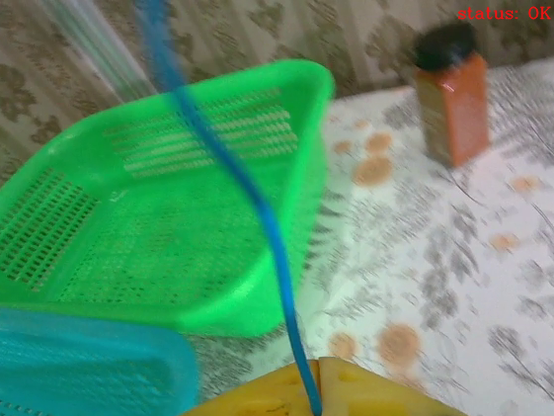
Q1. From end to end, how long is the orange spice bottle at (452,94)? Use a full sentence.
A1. Measured along its longest side, the orange spice bottle at (452,94) is about 11.0 centimetres.

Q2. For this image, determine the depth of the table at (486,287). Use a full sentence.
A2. Along the camera's viewing axis, the table at (486,287) is 25.8 centimetres out.

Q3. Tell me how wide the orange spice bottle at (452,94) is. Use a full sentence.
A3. Side to side, the width of the orange spice bottle at (452,94) is about 5.0 centimetres.

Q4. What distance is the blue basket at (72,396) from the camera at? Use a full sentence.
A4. The blue basket at (72,396) appears at a camera distance of 30.7 centimetres.

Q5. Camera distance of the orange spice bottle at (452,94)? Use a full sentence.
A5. The orange spice bottle at (452,94) has a depth from the camera of 27.7 centimetres.

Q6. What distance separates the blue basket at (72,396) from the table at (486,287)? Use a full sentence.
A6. The real-world distance between the blue basket at (72,396) and the table at (486,287) is approximately 32.9 centimetres.

